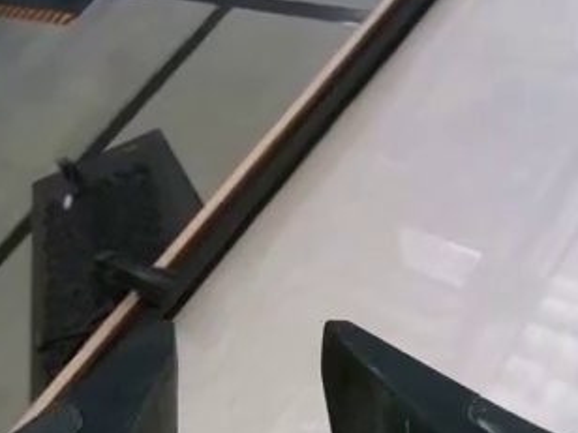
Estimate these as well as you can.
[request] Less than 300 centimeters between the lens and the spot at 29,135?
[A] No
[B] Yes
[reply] [B] Yes
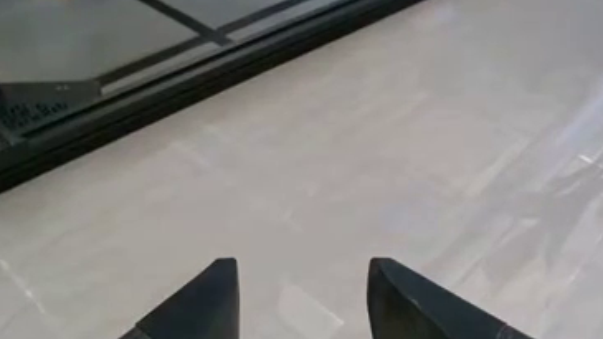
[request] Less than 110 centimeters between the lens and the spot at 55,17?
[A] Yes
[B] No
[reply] [B] No
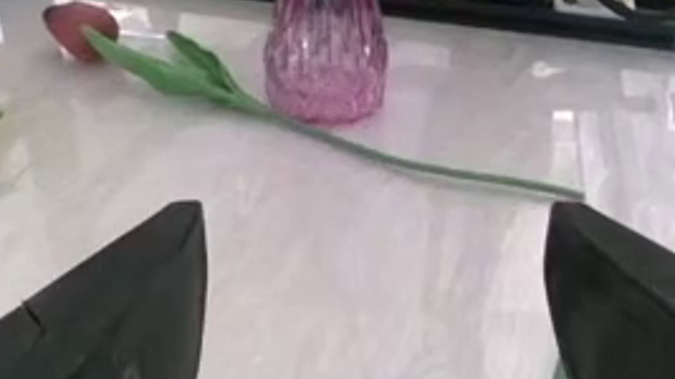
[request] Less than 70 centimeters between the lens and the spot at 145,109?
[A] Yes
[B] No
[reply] [A] Yes
